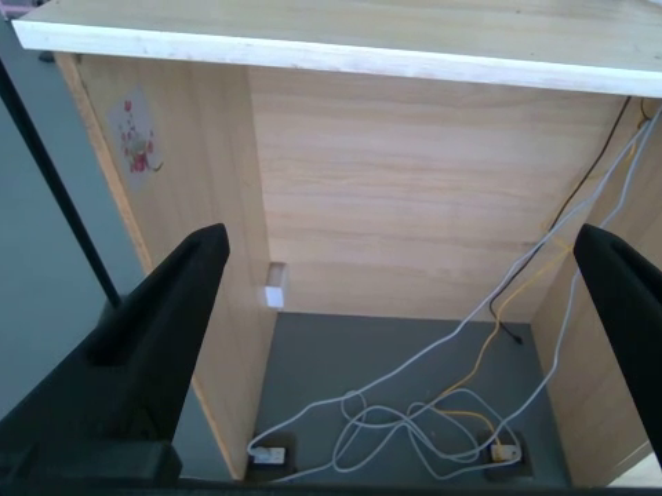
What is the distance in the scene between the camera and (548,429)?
44.35 inches

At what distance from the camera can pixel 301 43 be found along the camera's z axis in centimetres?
26.2

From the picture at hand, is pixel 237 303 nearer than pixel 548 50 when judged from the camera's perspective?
No

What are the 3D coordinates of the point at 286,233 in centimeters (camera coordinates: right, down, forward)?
(-10.3, -2.8, 114.1)

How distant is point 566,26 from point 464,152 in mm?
598

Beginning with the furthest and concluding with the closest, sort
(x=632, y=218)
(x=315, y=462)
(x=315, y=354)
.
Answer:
(x=315, y=354), (x=315, y=462), (x=632, y=218)

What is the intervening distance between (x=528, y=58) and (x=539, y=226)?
0.900 meters

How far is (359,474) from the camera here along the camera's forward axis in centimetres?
107.5

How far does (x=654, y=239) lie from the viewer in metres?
0.813

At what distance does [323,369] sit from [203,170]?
747 millimetres

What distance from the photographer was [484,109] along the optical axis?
877 mm

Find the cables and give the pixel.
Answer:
(414, 414)

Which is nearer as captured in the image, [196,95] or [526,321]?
[196,95]

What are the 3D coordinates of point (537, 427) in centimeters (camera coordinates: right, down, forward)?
(52.3, 45.9, 113.0)

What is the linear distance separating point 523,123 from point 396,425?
757 mm

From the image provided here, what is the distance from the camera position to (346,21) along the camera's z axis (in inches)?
12.37

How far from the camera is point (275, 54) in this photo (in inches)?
10.52

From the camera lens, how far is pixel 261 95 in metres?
0.895
